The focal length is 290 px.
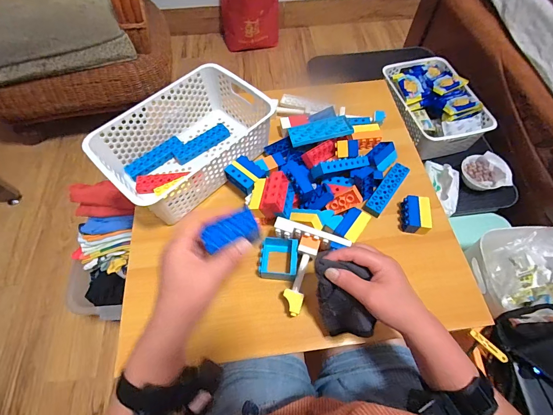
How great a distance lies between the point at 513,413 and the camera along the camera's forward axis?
33.3 centimetres

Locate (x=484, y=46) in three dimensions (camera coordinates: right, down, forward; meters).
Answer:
(0.635, -0.490, 0.894)

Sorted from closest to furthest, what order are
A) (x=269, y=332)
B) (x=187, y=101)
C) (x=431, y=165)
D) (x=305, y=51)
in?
(x=269, y=332)
(x=187, y=101)
(x=431, y=165)
(x=305, y=51)

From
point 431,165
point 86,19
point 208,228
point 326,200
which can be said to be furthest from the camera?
point 86,19

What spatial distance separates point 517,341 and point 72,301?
93.4 centimetres

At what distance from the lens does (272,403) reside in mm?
448

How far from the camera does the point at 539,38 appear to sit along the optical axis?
2.579ft

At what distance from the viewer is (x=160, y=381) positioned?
0.30 metres

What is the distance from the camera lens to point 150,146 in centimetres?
62.8

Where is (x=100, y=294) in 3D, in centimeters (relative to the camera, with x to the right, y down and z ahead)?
(-46.9, 23.2, 78.4)

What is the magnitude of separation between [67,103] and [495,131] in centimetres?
153.2

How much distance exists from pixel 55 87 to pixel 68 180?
0.36 metres

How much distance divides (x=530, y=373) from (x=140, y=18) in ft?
4.60

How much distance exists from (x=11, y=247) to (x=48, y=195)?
229 mm

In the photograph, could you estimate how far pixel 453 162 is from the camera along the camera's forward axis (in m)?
0.81

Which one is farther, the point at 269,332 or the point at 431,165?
the point at 431,165

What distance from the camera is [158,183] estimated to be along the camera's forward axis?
589 millimetres

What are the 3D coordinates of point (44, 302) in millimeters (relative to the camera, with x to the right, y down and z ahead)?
(-777, 319, 982)

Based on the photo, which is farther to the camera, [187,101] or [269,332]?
[187,101]

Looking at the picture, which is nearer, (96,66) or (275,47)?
(96,66)

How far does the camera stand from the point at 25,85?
3.477 ft

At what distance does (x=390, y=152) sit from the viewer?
2.006ft

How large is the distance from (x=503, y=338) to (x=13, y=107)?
159.6 centimetres
